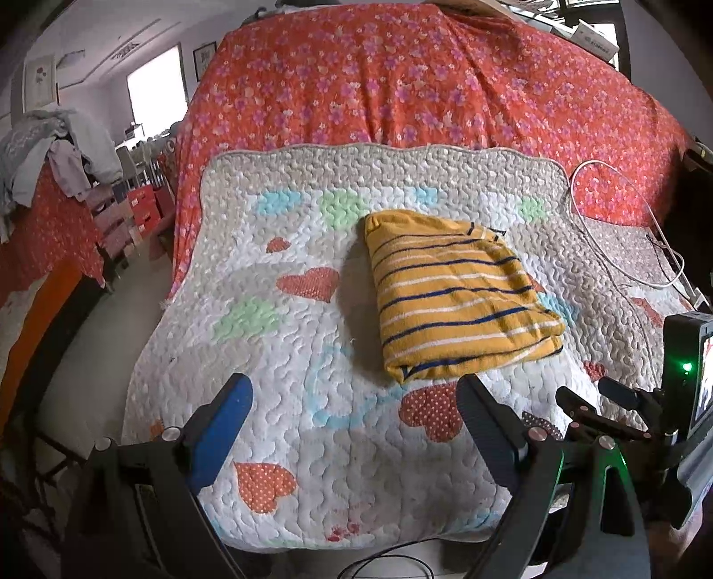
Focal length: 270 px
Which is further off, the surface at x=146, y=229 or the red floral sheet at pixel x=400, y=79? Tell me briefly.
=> Probably the surface at x=146, y=229.
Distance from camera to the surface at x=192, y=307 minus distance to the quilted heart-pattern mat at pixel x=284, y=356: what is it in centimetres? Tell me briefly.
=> Roughly 10.5 cm farther from the camera.
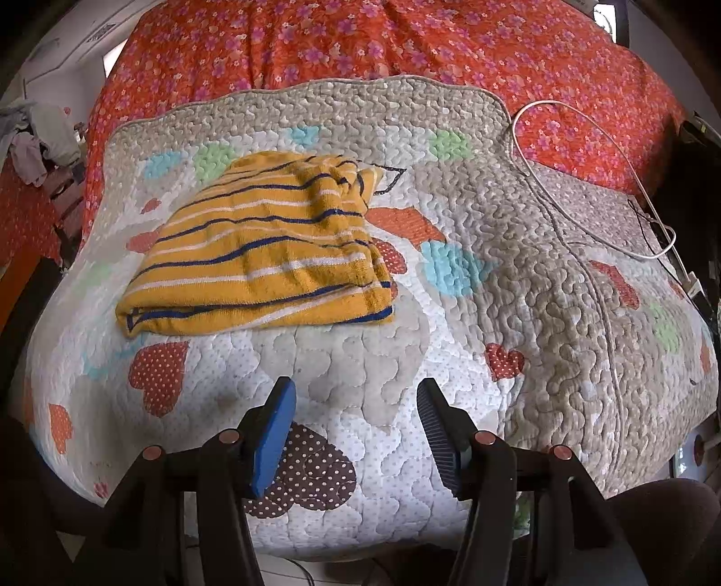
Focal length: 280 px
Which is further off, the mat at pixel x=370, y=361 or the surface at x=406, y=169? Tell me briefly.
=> Probably the surface at x=406, y=169.
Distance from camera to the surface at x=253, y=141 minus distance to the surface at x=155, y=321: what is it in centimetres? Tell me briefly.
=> Roughly 22.4 cm farther from the camera.
